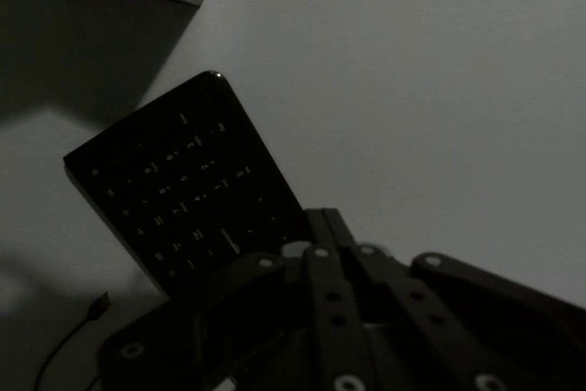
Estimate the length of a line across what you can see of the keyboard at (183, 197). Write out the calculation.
Physical size ~ 13.9 cm
Endpoints: (116, 237), (266, 149)
Size in the image = sqrt((266 - 116)**2 + (237 - 149)**2) = 174 px
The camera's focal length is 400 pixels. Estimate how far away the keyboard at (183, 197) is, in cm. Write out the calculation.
Depth = focal length * physical size / size in the image = 400 * 13.9 / 174 = 32.0 cm
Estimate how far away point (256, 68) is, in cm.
28.9
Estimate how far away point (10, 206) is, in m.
0.34
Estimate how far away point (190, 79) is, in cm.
28.1
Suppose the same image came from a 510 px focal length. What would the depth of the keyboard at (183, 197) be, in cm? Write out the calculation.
Depth = focal length * physical size / size in the image = 510 * 13.9 / 174 = 40.7 cm
